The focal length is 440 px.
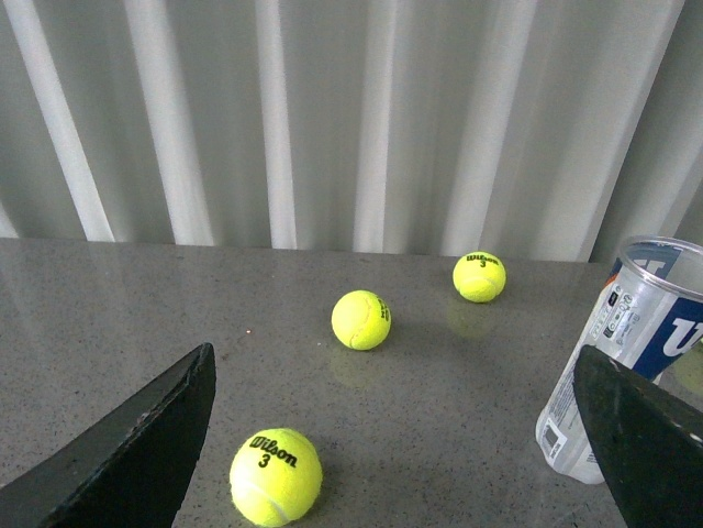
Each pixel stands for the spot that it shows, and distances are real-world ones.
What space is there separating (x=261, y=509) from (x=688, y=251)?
354mm

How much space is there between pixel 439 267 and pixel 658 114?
36.6 centimetres

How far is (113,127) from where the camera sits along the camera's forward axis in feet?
2.08

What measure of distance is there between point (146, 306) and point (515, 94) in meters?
0.56

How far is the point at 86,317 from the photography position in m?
0.54

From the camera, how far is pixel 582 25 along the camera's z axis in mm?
546

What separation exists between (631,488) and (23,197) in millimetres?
860

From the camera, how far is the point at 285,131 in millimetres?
609

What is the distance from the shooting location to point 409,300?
23.79 inches

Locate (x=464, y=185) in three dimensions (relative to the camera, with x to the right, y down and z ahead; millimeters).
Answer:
(169, -127, 657)

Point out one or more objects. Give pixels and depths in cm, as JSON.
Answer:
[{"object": "can", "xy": [632, 352], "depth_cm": 29.7}, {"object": "ball", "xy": [276, 476], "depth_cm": 30.8}]

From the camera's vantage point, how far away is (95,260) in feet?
2.15

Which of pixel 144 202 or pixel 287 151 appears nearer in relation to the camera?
pixel 287 151

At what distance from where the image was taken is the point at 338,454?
0.39 m

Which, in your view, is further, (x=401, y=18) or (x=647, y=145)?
(x=647, y=145)

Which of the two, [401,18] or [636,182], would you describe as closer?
[401,18]

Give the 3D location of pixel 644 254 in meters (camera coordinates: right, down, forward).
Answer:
(0.216, -0.012, 0.320)

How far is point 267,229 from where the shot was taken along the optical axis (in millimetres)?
725
